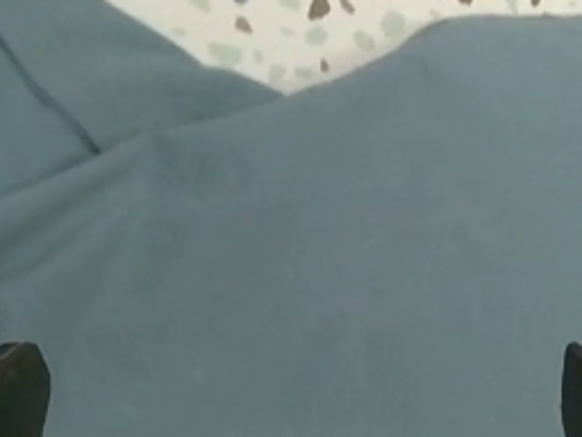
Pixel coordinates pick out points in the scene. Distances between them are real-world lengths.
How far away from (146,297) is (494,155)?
23.6 cm

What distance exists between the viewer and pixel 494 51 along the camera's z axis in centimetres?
56.8

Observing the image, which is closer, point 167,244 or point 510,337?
point 167,244

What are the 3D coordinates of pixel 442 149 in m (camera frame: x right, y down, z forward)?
(0.090, -0.041, 0.524)

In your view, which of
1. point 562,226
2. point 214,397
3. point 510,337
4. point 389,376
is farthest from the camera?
point 562,226

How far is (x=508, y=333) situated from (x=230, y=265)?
0.166 meters

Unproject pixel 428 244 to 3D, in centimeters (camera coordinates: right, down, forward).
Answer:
(7.8, 1.5, 49.7)

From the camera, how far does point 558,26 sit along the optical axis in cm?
60.0

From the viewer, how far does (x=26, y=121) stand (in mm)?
432

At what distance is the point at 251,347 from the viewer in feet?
1.433

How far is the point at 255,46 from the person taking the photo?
49.9cm

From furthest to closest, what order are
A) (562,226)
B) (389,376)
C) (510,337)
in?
(562,226)
(510,337)
(389,376)

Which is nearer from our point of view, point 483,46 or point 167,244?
point 167,244

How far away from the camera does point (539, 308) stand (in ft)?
1.682

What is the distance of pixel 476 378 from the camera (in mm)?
479

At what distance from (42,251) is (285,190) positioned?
0.426 feet

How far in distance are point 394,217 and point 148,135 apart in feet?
0.465

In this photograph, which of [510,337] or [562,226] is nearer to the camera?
[510,337]

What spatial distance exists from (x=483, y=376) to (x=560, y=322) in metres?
0.067

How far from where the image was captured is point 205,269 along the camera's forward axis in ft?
1.448

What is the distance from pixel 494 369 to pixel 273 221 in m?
0.148

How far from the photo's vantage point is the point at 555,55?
0.589 meters

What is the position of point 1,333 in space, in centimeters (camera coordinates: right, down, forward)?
(-12.6, 5.0, 39.5)
